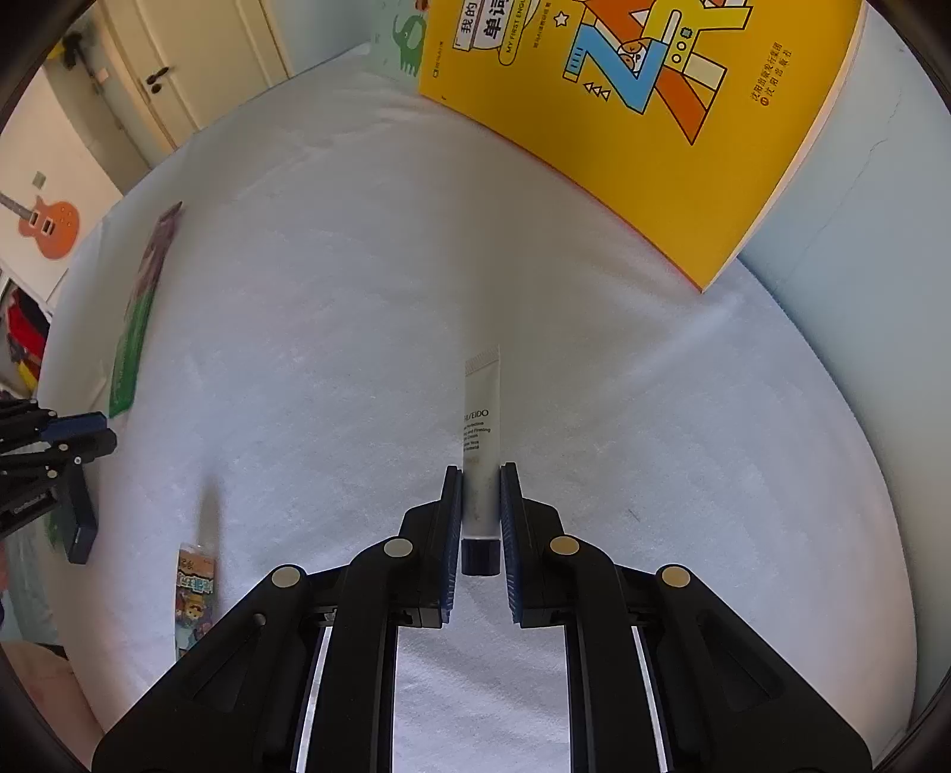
Q1. How wide is the white cosmetic tube where the fingers would close on it? Tell me briefly.
A1. Side to side, the width of the white cosmetic tube is about 0.5 inches.

Q2. Could you estimate how far the white cosmetic tube is from the camera? Tell me briefly.
A2. Relative to the camera, the white cosmetic tube sits at a depth of 5.0 inches.

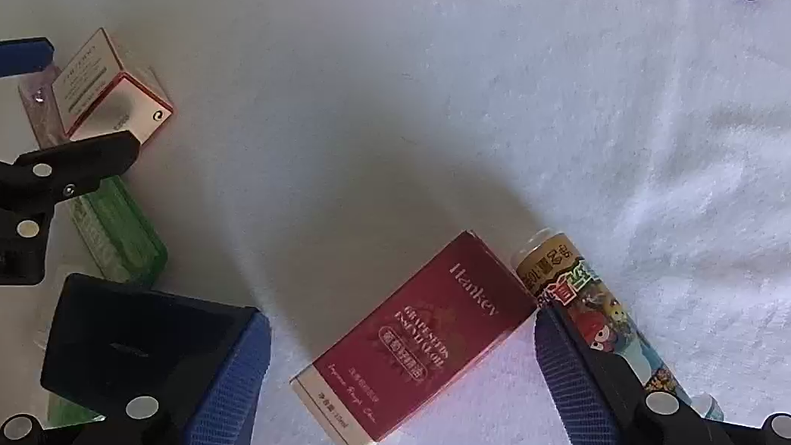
Q3. How wide is the dark red Hankey box where the fingers would close on it? Tell me briefly.
A3. Side to side, the width of the dark red Hankey box is about 1.1 inches.

Q4. Could you estimate how far the cartoon label is from the camera? Tell me briefly.
A4. Relative to the camera, the cartoon label sits at a depth of 4.5 inches.

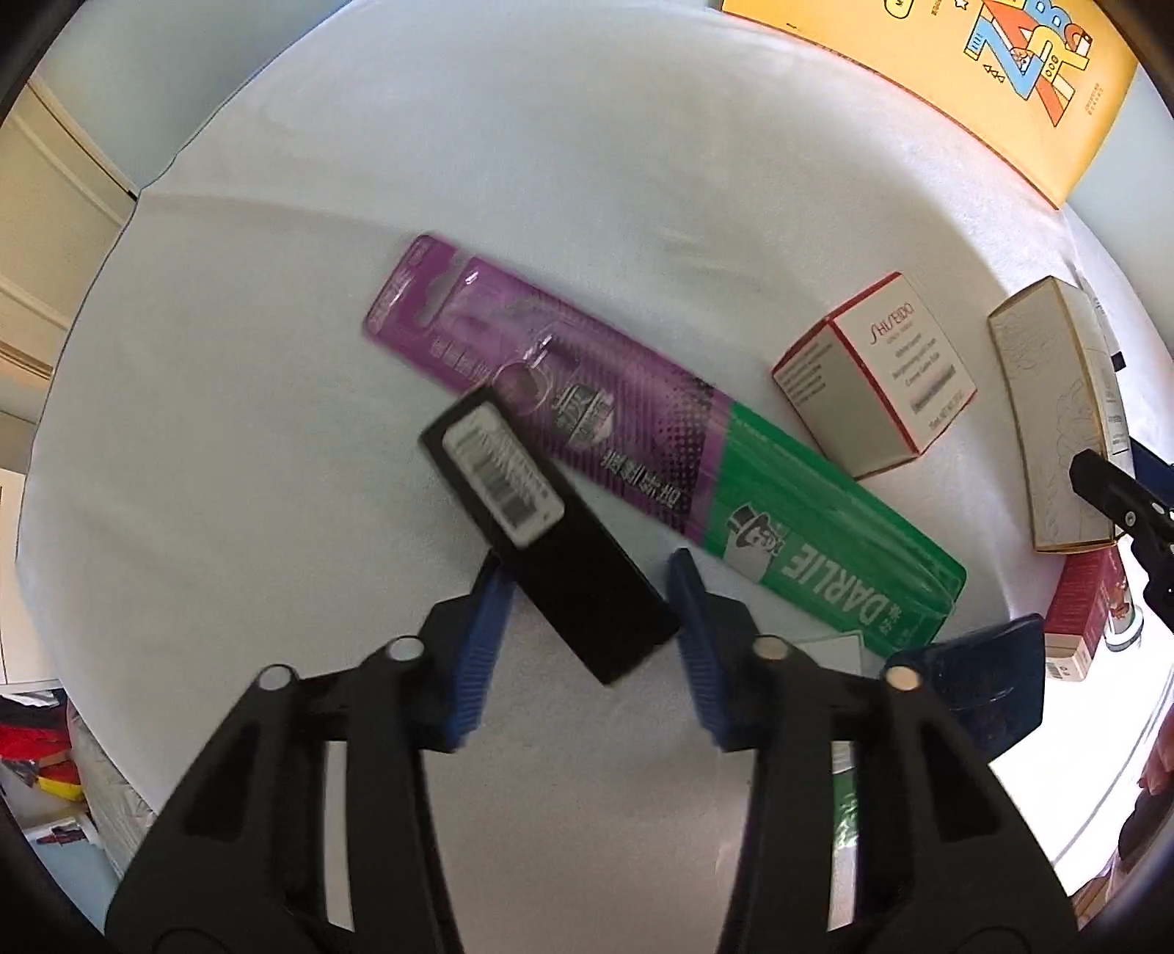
Q5. How wide is the purple-and-green toothbrush pack where the fingers would close on it? Tell me briefly.
A5. Side to side, the width of the purple-and-green toothbrush pack is about 1.7 inches.

Q6. Could you estimate how far the purple-and-green toothbrush pack is from the camera? Tell me briefly.
A6. Relative to the camera, the purple-and-green toothbrush pack sits at a depth of 5.3 inches.

